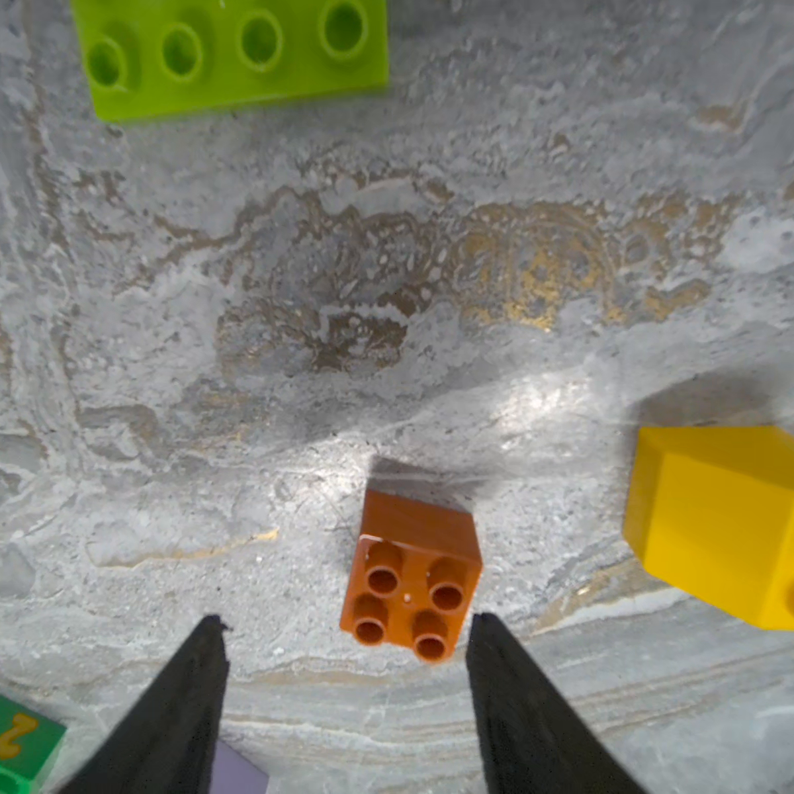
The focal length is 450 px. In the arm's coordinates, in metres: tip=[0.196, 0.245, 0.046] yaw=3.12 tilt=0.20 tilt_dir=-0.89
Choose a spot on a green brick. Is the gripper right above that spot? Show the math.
Green brick: at (171, 56)
Spot straight below the gripper: (365, 580)
Error right in the picture ~ -0.042 m
Error up in the picture ~ 0.110 m
Picture right, in the arm's axes = (cos(yaw), sin(yaw)) = (cos(3.12), sin(3.12)) = (-1.000, 0.022)
Picture up, in the arm's axes = (-sin(yaw), cos(yaw)) = (-0.022, -1.000)
Move = error right * picture right + error up * picture up = -0.042 * (-1.000, 0.022) + 0.110 * (-0.022, -1.000) = (0.040, -0.111) m
New position = tip + move = (0.196, 0.245) + (0.040, -0.111) = (0.236, 0.134) m
Distance to move = sqrt(0.040**2 + (-0.111)**2) = 0.118 m
Lined up (within 0.02 m)? 0.118 >= 0.02, so no
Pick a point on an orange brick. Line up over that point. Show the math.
Orange brick: at (418, 558)
Spot straight below the gripper: (365, 580)
Error right in the picture ~ 0.013 m
Error up in the picture ~ 0.005 m
Picture right, in the arm's axes = (cos(yaw), sin(yaw)) = (cos(3.12), sin(3.12)) = (-1.000, 0.022)
Picture up, in the arm's axes = (-sin(yaw), cos(yaw)) = (-0.022, -1.000)
Move = error right * picture right + error up * picture up = 0.013 * (-1.000, 0.022) + 0.005 * (-0.022, -1.000) = (-0.013, -0.005) m
New position = tip + move = (0.196, 0.245) + (-0.013, -0.005) = (0.183, 0.240) m
Distance to move = sqrt((-0.013)**2 + (-0.005)**2) = 0.014 m
Lined up already (within 0.02 m)? 0.014 < 0.02, so yes
